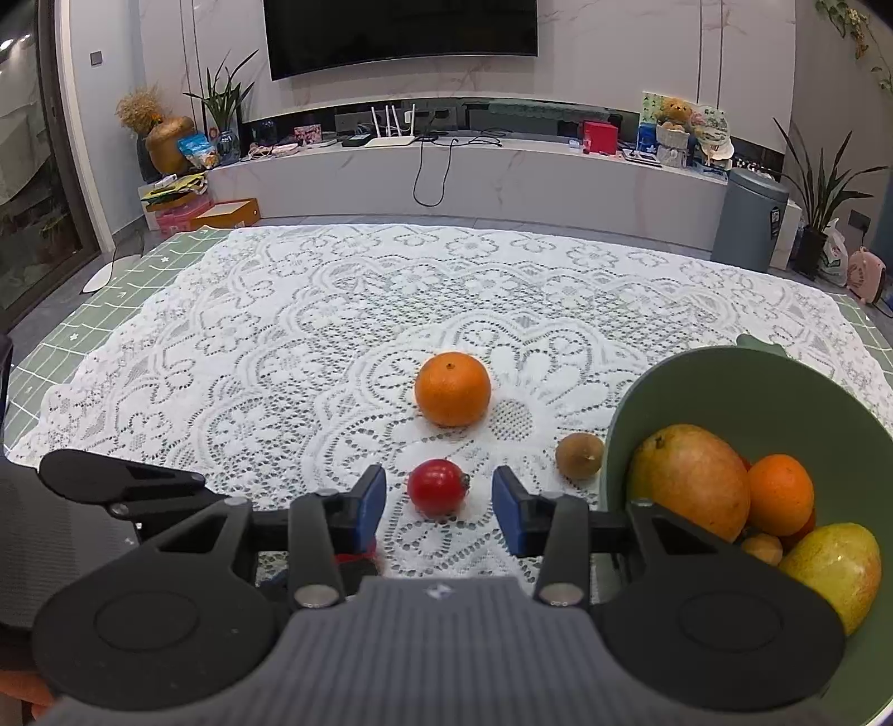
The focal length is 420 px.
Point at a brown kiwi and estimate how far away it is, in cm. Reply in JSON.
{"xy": [578, 454], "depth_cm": 21.6}
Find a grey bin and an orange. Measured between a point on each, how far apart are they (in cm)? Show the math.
Grey bin: pixel (754, 203), depth ≈ 105.3 cm
Orange: pixel (454, 381), depth ≈ 24.4 cm
Gap across the image ≈ 124.4 cm
Depth gap = 105.3 - 24.4 = 80.9 cm
Straight-line distance = √(gap across the image² + depth gap²) = √(124.4² + 80.9²) = 148.4 cm
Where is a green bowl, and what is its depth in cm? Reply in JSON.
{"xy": [761, 401], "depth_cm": 18.5}
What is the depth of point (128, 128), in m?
1.79
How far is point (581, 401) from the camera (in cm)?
27.5
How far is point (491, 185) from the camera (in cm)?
152.3
